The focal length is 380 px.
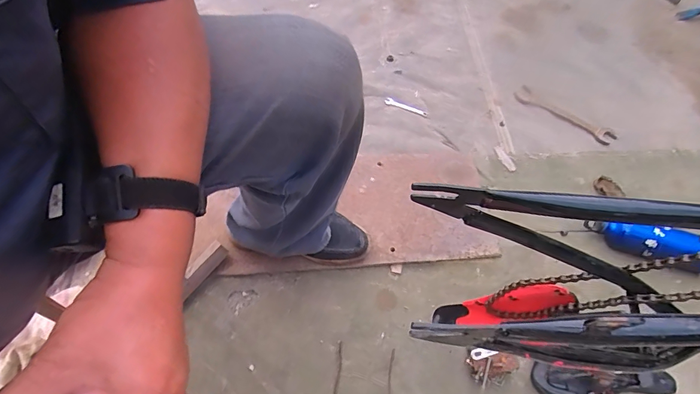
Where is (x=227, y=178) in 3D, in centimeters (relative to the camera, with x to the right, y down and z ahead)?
(-11.8, -1.8, 37.1)

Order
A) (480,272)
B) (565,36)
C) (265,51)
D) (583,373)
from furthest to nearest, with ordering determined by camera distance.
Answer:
1. (565,36)
2. (480,272)
3. (583,373)
4. (265,51)

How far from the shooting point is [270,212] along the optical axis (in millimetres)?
508

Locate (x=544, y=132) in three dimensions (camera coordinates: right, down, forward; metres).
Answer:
(0.433, -0.145, 0.858)

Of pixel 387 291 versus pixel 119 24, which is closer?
pixel 119 24

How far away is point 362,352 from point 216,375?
9.69 inches

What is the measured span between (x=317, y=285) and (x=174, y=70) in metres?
0.52

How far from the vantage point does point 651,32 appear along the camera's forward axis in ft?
3.09

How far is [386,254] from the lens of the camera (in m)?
0.74

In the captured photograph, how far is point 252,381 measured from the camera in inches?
24.98

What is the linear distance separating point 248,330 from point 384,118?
0.55 meters

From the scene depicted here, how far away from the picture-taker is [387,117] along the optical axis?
0.92 meters

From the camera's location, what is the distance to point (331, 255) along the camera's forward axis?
0.71m

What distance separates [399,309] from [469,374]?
0.506 ft

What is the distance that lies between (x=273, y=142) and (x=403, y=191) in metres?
0.51

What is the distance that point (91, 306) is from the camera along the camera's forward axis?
22.8 centimetres

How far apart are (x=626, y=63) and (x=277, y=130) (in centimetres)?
99.3

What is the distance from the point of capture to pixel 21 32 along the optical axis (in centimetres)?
17.5

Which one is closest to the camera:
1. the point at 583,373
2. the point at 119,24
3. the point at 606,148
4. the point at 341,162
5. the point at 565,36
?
the point at 119,24

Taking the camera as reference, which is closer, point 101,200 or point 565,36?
point 101,200

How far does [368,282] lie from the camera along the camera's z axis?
0.73 metres

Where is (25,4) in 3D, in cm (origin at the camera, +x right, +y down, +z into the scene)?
(-14.3, -8.5, 17.0)

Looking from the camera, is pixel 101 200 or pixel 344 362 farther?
pixel 344 362
